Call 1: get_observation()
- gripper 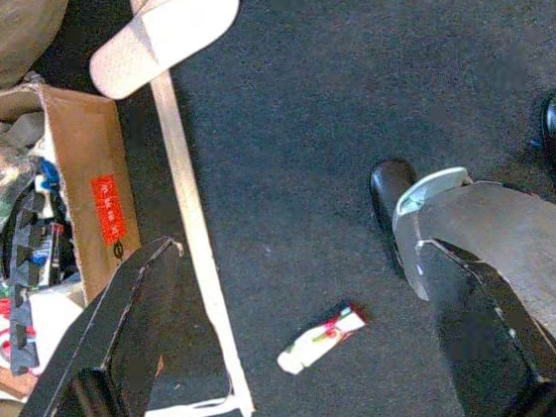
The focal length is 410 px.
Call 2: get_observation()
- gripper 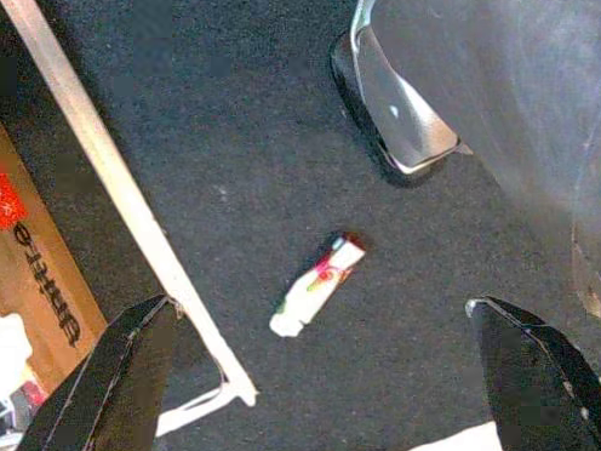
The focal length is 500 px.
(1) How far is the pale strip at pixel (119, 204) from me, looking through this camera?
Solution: 23.8 inches
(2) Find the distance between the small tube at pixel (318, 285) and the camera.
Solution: 24.1 inches
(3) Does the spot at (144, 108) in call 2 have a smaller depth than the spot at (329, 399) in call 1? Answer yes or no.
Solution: yes
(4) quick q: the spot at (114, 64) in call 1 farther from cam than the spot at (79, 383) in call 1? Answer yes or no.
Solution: yes
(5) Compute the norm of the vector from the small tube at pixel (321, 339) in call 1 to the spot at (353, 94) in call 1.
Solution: 14.8 inches
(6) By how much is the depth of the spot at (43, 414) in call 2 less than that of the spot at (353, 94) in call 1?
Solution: 20.9 inches
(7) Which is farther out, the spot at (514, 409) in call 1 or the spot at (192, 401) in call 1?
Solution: the spot at (192, 401) in call 1
